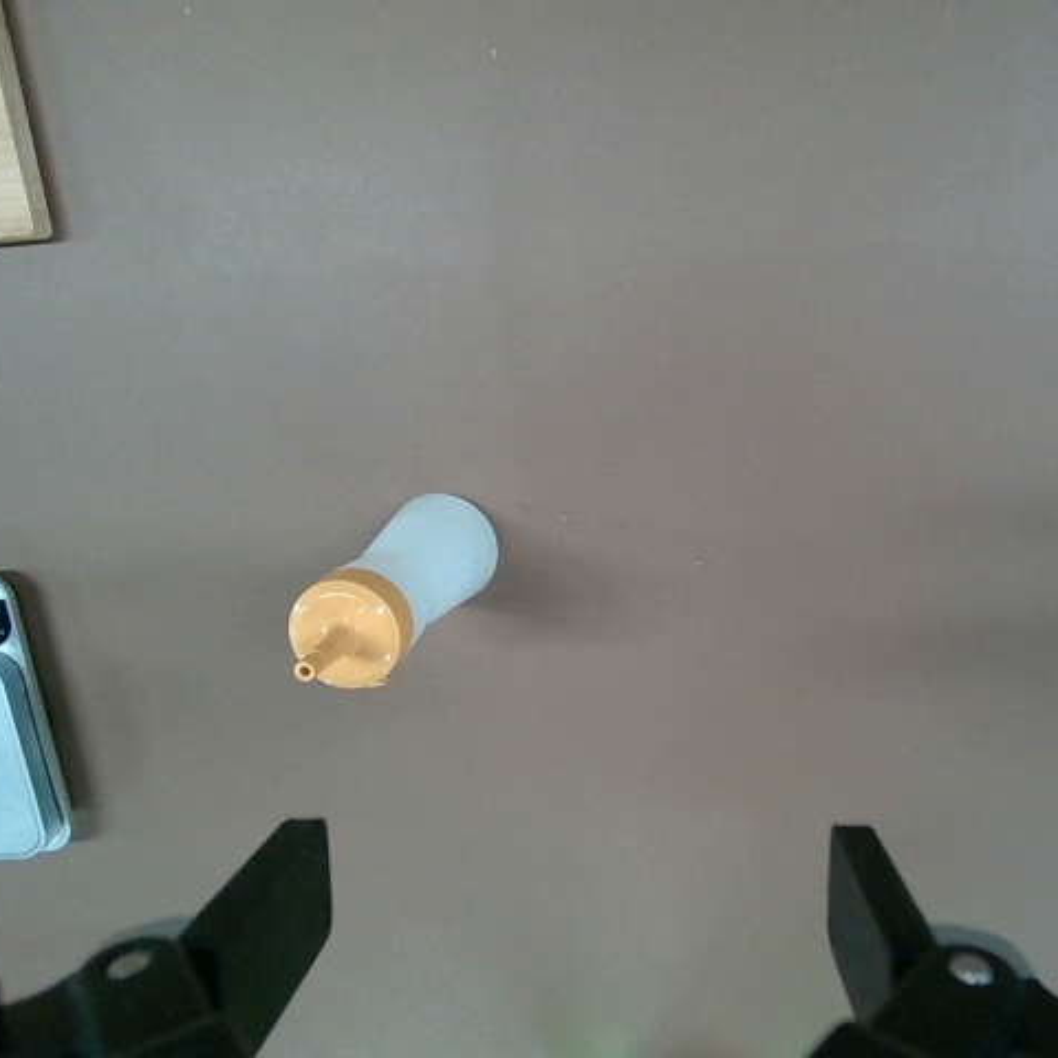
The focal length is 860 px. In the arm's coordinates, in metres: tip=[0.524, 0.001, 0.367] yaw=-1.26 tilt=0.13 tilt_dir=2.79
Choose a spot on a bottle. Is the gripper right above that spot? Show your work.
Bottle: at (408, 585)
Spot straight below the gripper: (665, 501)
Error right in the image ≈ -0.119 m
Error up in the image ≈ -0.018 m
Image right, in the arm's axes = (cos(yaw), sin(yaw)) = (cos(-1.26), sin(-1.26)) = (0.306, -0.952)
Image up, in the arm's axes = (-sin(yaw), cos(yaw)) = (0.952, 0.306)
Move = error right × image right + error up × image up = -0.119 × (0.306, -0.952) + (-0.018) × (0.952, 0.306) = (-0.054, 0.108) m
Goal = tip + move = (0.524, 0.001) + (-0.054, 0.108) = (0.470, 0.109) m
Length of the move = √((-0.054)² + 0.108²) = 0.121 m
Lined up (within 0.02 m)? 0.121 ≥ 0.02, so no
